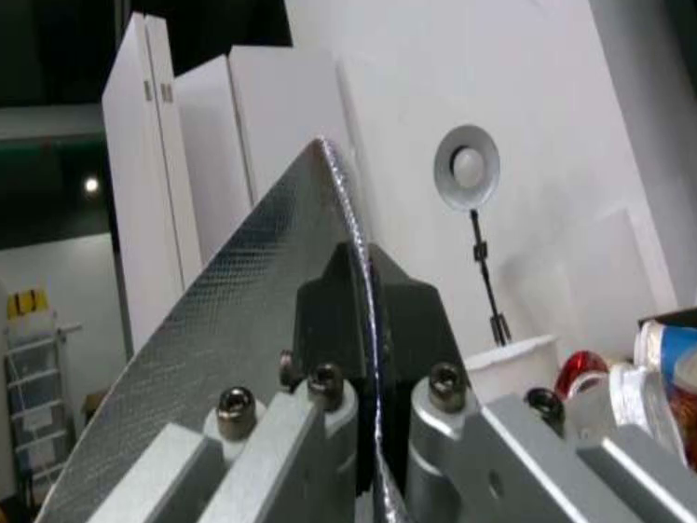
Q1. Report the depth difference of the surface at (x=63, y=222) with respect to the surface at (x=145, y=75). Tell me briefly.
A1. Looks like 4.2 meters.

Q2. Report the depth difference of the surface at (x=442, y=126) with respect to the surface at (x=594, y=252). Tell me briefly.
A2. Looks like 0.4 meters.

Q3. Report the depth difference of the surface at (x=380, y=86) with respect to the surface at (x=582, y=14). Tell me briefly.
A3. Looks like 0.6 meters.

